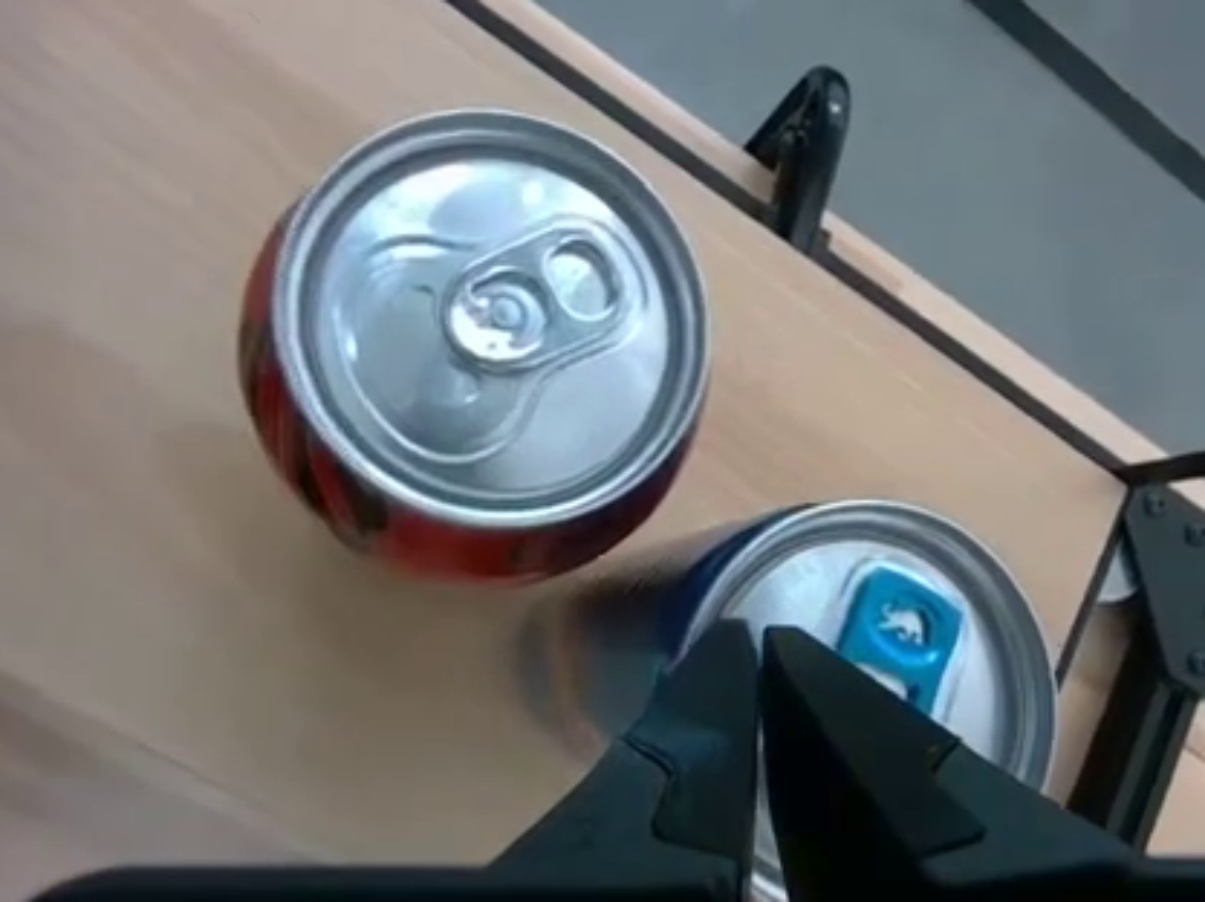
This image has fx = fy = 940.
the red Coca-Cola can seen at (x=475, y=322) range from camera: 117 mm
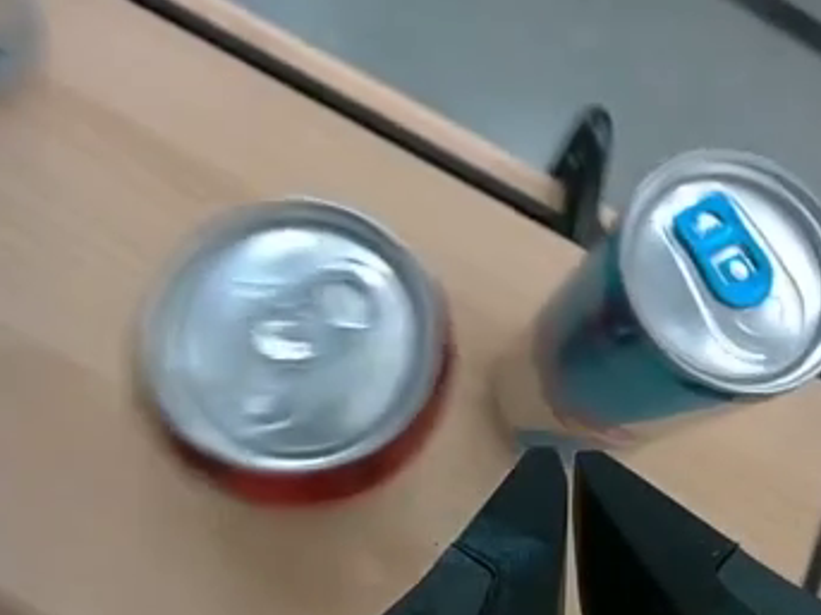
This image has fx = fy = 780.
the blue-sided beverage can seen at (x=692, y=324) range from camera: 154 mm
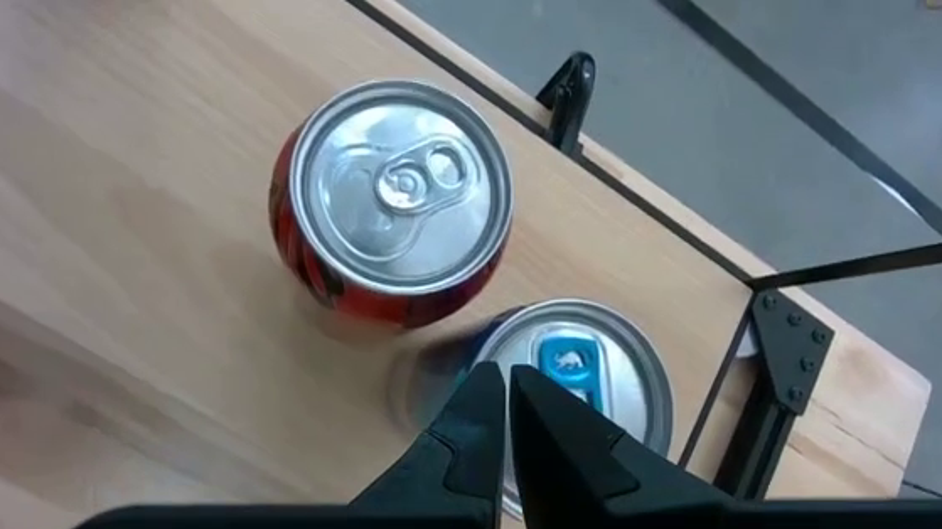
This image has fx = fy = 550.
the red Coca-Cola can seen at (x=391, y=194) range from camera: 131 mm
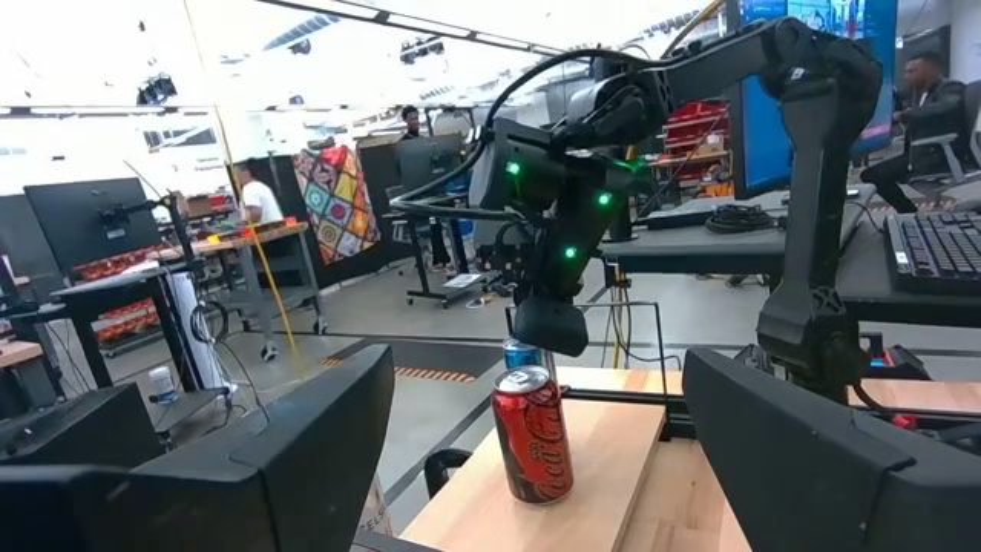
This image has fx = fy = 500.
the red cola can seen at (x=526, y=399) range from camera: 451 mm
